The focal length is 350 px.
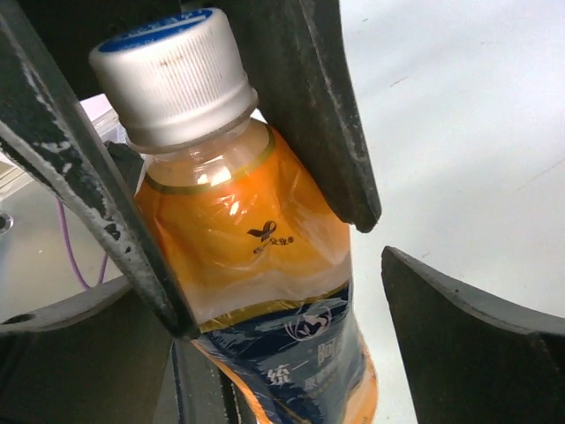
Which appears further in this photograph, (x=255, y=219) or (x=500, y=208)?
(x=500, y=208)

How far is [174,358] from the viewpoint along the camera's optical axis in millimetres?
436

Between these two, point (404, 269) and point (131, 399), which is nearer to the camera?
point (131, 399)

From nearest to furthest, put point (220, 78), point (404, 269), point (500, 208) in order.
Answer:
point (220, 78) → point (404, 269) → point (500, 208)

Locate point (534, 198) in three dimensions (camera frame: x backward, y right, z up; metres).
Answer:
(-0.343, 0.249, 0.016)

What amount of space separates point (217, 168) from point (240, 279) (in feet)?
0.098

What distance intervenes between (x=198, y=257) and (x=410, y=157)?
37.6 cm

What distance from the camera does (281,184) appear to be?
0.086 metres

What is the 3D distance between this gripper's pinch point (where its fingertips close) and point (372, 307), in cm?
25.0

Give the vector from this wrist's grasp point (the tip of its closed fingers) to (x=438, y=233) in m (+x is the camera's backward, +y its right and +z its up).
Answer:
(-0.218, 0.163, -0.004)

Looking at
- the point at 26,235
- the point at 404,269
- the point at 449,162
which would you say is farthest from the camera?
the point at 26,235

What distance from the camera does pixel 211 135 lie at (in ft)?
0.255

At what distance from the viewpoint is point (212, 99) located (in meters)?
0.075

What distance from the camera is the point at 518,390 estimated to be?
0.062 m

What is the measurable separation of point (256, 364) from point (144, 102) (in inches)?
3.09

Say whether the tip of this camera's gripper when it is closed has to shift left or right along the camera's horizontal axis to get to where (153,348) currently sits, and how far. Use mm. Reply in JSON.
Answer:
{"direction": "left", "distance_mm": 42}

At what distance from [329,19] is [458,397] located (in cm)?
9.1

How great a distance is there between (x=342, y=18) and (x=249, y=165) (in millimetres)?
559

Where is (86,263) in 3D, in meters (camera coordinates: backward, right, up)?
(-0.569, -0.333, -0.082)

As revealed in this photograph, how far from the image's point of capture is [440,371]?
9.2 cm

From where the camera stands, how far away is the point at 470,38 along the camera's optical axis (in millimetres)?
440

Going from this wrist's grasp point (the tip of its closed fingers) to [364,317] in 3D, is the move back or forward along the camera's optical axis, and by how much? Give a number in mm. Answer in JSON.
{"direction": "forward", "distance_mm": 216}

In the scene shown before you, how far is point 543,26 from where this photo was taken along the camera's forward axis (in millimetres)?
406

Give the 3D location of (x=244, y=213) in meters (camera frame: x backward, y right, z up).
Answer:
(-0.082, -0.010, 0.000)

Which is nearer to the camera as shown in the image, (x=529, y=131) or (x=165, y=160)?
(x=165, y=160)

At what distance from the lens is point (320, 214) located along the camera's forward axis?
0.096 meters

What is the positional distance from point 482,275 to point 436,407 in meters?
0.285
